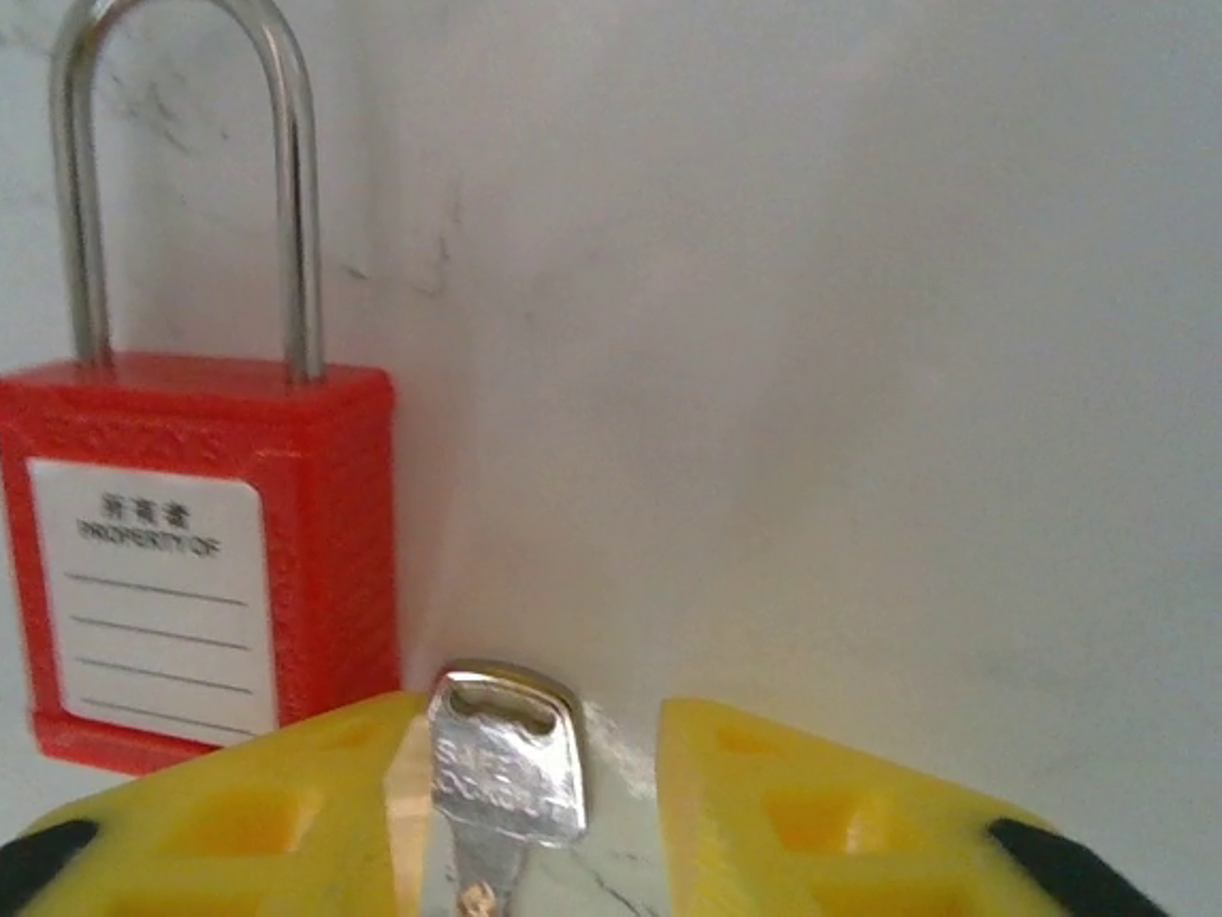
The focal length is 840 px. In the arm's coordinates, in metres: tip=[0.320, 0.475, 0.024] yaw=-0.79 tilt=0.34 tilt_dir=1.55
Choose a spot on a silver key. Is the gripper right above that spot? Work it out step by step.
Silver key: pixel (508, 758)
Where the gripper would land: (557, 707)
Gap right in the image ≈ -0.006 m
Gap up in the image ≈ -0.009 m
Image right, in the arm's axes = (cos(yaw), sin(yaw)) = (cos(-0.79), sin(-0.79)) = (0.704, -0.710)
Image up, in the arm's axes = (-sin(yaw), cos(yaw)) = (0.710, 0.704)
Move = gap right × image right + gap up × image up = -0.006 × (0.704, -0.710) + (-0.009) × (0.710, 0.704) = (-0.011, -0.002) m
New position = tip + move = (0.320, 0.475) + (-0.011, -0.002) = (0.309, 0.473) m
Length of the move = √((-0.011)² + (-0.002)²) = 0.011 m
Lined up (within 0.02 m)? 0.011 < 0.02, so yes
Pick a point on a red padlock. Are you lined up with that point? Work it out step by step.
Red padlock: pixel (190, 553)
Where the gripper would land: (557, 707)
Gap right in the image ≈ -0.033 m
Gap up in the image ≈ 0.022 m
Image right, in the arm's axes = (cos(yaw), sin(yaw)) = (cos(-0.79), sin(-0.79)) = (0.704, -0.710)
Image up, in the arm's axes = (-sin(yaw), cos(yaw)) = (0.710, 0.704)
Move = gap right × image right + gap up × image up = -0.033 × (0.704, -0.710) + 0.022 × (0.710, 0.704) = (-0.008, 0.039) m
New position = tip + move = (0.320, 0.475) + (-0.008, 0.039) = (0.312, 0.514) m
Length of the move = √((-0.008)² + 0.039²) = 0.040 m
Lined up (within 0.02 m)? 0.040 ≥ 0.02, so no
